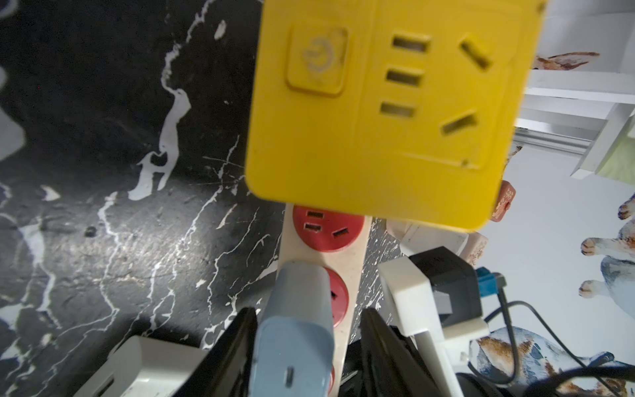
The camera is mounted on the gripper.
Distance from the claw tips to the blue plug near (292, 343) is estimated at 2.5 centimetres.
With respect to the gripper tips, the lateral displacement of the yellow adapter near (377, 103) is 1.6 centimetres to the right.
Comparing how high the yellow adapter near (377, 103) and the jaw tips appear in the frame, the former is higher.
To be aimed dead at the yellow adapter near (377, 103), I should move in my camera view up.
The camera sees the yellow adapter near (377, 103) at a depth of 5.2 centimetres.
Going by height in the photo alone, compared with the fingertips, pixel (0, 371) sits lower.
